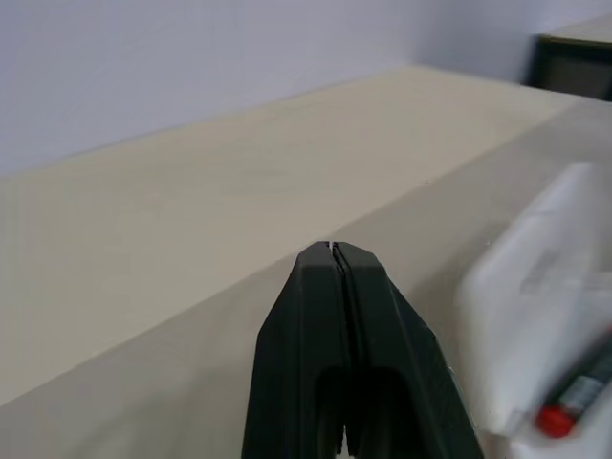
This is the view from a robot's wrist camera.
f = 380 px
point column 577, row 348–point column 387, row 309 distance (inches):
8.9
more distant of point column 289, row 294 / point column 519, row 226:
point column 519, row 226
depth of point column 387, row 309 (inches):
2.6
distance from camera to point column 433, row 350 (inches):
2.5
